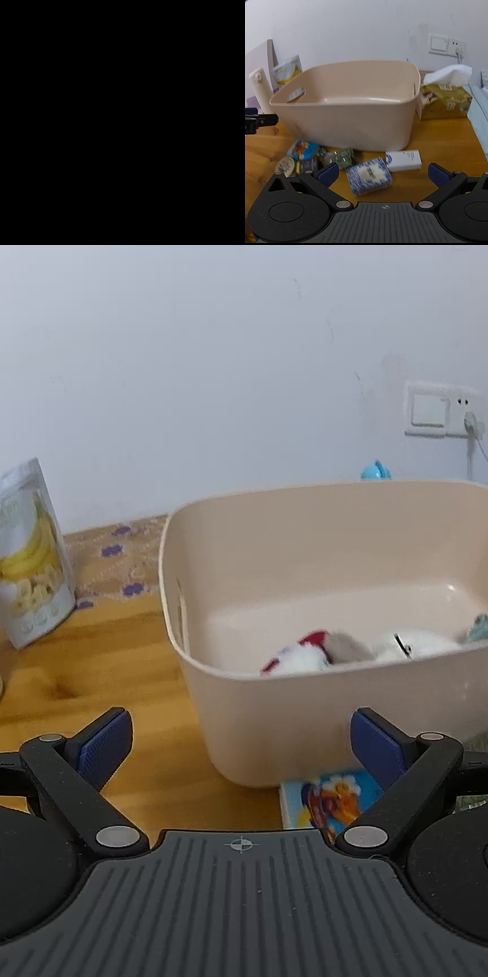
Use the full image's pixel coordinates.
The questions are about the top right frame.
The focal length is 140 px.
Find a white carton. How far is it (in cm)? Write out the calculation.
Position in the image: (403, 160)
Opposite edges: (385, 162), (421, 159)
Size in pixels = sqrt((421 - 385)**2 + (162 - 159)**2) = 36 px
Physical size ~ 6.0 cm
Distance from the camera = focal length * physical size / size in pixels = 140 * 6.0 / 36 = 23.3 cm
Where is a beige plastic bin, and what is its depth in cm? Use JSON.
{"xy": [353, 127], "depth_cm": 20.5}
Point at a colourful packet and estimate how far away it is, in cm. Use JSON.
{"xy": [301, 149], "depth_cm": 24.4}
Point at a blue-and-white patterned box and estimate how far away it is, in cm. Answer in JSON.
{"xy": [369, 176], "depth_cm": 20.4}
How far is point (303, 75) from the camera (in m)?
0.312
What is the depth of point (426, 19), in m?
0.414
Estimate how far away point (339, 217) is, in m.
0.048
